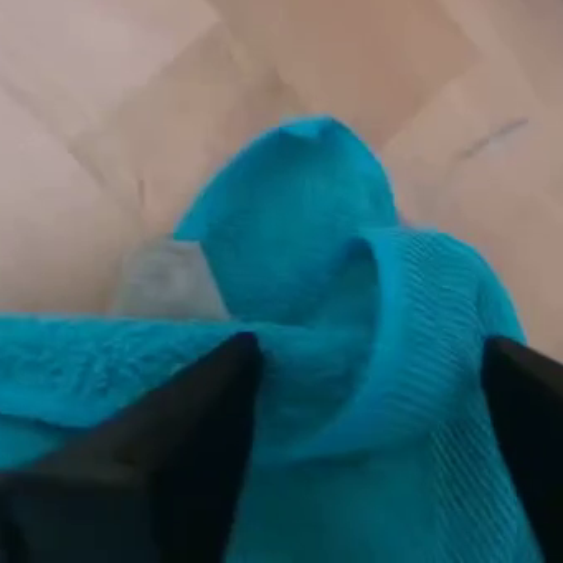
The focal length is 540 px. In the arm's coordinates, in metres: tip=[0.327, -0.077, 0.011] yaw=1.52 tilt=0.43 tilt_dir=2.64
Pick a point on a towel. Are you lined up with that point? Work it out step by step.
Towel: pixel (349, 283)
Going straight down, the gripper lands at: (386, 358)
Gap right in the image ≈ -0.007 m
Gap up in the image ≈ 0.016 m
Image right, in the arm's axes = (cos(yaw), sin(yaw)) = (cos(1.52), sin(1.52)) = (0.051, 0.999)
Image up, in the arm's axes = (-sin(yaw), cos(yaw)) = (-0.999, 0.051)
Move = gap right * image right + gap up * image up = -0.007 * (0.051, 0.999) + 0.016 * (-0.999, 0.051) = (-0.016, -0.006) m
Goal = tip + move = (0.327, -0.077) + (-0.016, -0.006) = (0.311, -0.083) m
Length of the move = sqrt((-0.016)^2 + (-0.006)^2) = 0.017 m
Lined up (within 0.02 m)? 0.017 < 0.02, so yes
